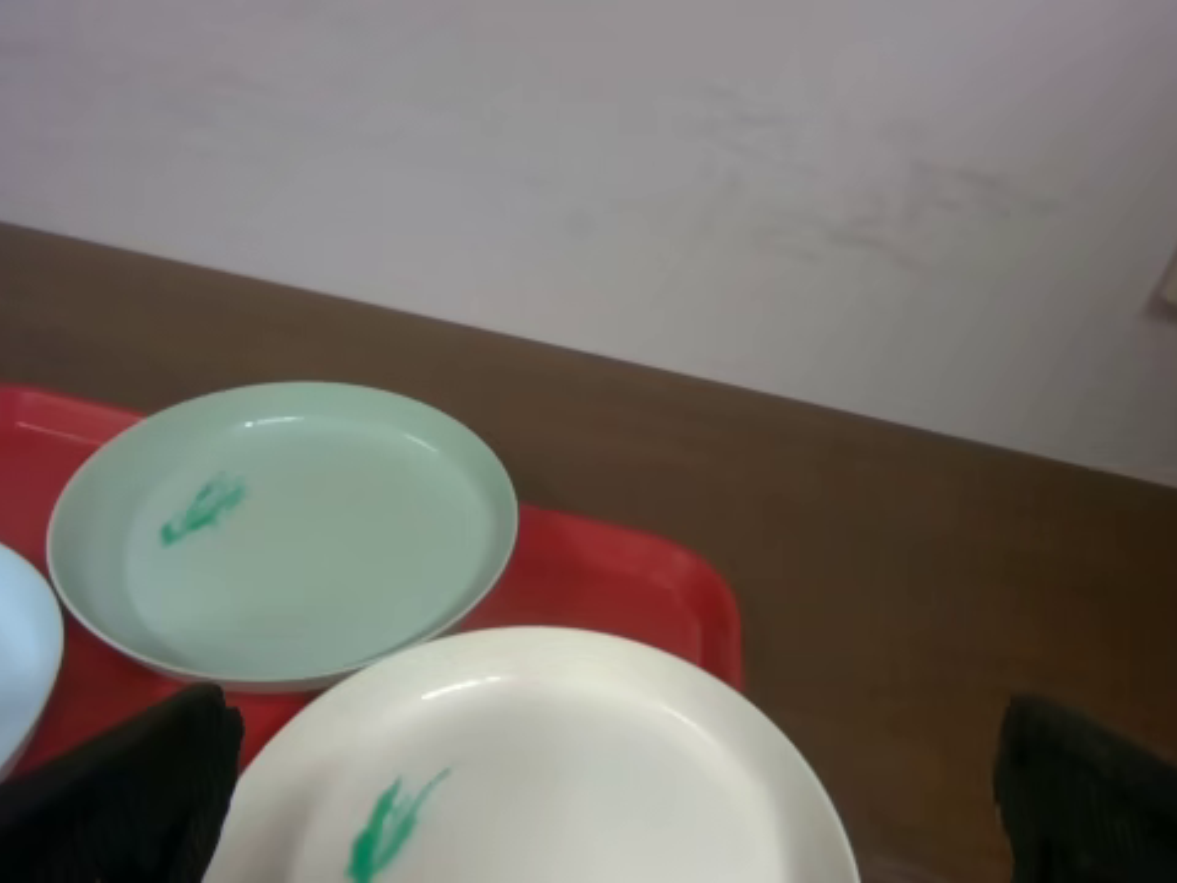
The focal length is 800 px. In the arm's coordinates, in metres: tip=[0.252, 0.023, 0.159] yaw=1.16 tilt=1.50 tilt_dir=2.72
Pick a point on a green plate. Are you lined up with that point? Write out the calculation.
Green plate: at (283, 538)
Where the gripper would land, going straight down: below the picture
Gap right in the picture ≈ -0.121 m
Gap up in the picture ≈ 0.226 m
Picture right, in the arm's axes = (cos(yaw), sin(yaw)) = (cos(1.16), sin(1.16)) = (0.399, 0.917)
Picture up, in the arm's axes = (-sin(yaw), cos(yaw)) = (-0.917, 0.399)
Move = gap right · picture right + gap up · picture up = -0.121 · (0.399, 0.917) + 0.226 · (-0.917, 0.399) = (-0.256, -0.021) m
New position = tip + move = (0.252, 0.023) + (-0.256, -0.021) = (-0.004, 0.002) m
Distance to move = √((-0.256)² + (-0.021)²) = 0.257 m
Lined up (within 0.02 m)? 0.257 ≥ 0.02, so no
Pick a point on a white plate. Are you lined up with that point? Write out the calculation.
White plate: at (572, 761)
Where the gripper would land, going straight down: below the picture
Gap right in the picture ≈ 0.016 m
Gap up in the picture ≈ 0.126 m
Picture right, in the arm's axes = (cos(yaw), sin(yaw)) = (cos(1.16), sin(1.16)) = (0.399, 0.917)
Picture up, in the arm's axes = (-sin(yaw), cos(yaw)) = (-0.917, 0.399)
Move = gap right · picture right + gap up · picture up = 0.016 · (0.399, 0.917) + 0.126 · (-0.917, 0.399) = (-0.109, 0.065) m
New position = tip + move = (0.252, 0.023) + (-0.109, 0.065) = (0.143, 0.088) m
Distance to move = √((-0.109)² + 0.065²) = 0.127 m
Lined up (within 0.02 m)? 0.127 ≥ 0.02, so no
